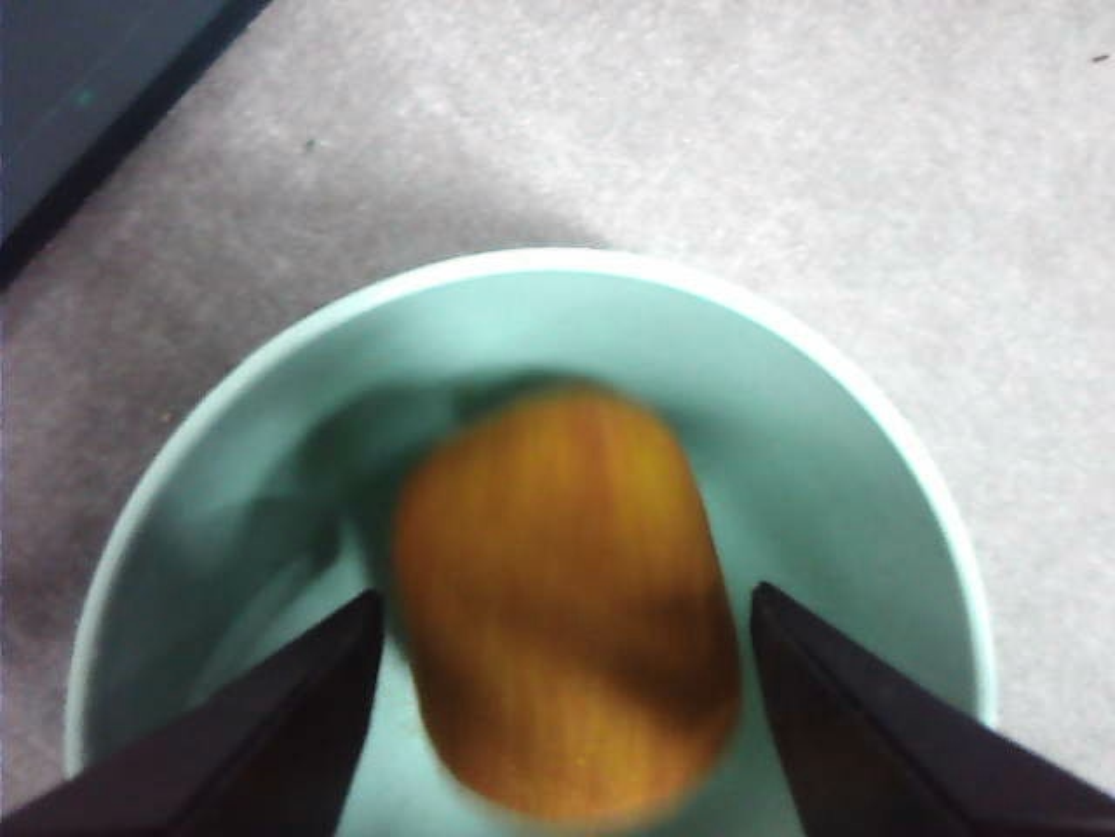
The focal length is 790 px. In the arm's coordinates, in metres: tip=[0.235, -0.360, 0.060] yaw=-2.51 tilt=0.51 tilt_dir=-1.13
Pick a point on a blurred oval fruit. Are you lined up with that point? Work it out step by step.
Blurred oval fruit: at (561, 602)
Going straight down, the gripper lands at: (577, 610)
Offset right in the image ≈ -0.004 m
Offset up in the image ≈ 0.003 m
Image right, in the arm's axes = (cos(yaw), sin(yaw)) = (cos(-2.51), sin(-2.51)) = (-0.807, -0.590)
Image up, in the arm's axes = (-sin(yaw), cos(yaw)) = (0.590, -0.807)
Move = offset right · image right + offset up · image up = -0.004 · (-0.807, -0.590) + 0.003 · (0.590, -0.807) = (0.005, 0.000) m
Goal = tip + move = (0.235, -0.360) + (0.005, 0.000) = (0.240, -0.360) m
Distance to move = √(0.005² + 0.000²) = 0.005 m
Lined up (within 0.02 m)? 0.005 < 0.02, so yes
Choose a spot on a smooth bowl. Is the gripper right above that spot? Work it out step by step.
Smooth bowl: at (837, 436)
Going straight down, the gripper lands at: (577, 610)
Offset right in the image ≈ 0.038 m
Offset up in the image ≈ 0.027 m
Image right, in the arm's axes = (cos(yaw), sin(yaw)) = (cos(-2.51), sin(-2.51)) = (-0.807, -0.590)
Image up, in the arm's axes = (-sin(yaw), cos(yaw)) = (0.590, -0.807)
Move = offset right · image right + offset up · image up = 0.038 · (-0.807, -0.590) + 0.027 · (0.590, -0.807) = (-0.015, -0.044) m
Goal = tip + move = (0.235, -0.360) + (-0.015, -0.044) = (0.220, -0.404) m
Distance to move = √((-0.015)² + (-0.044)²) = 0.046 m
Lined up (within 0.02 m)? 0.046 ≥ 0.02, so no
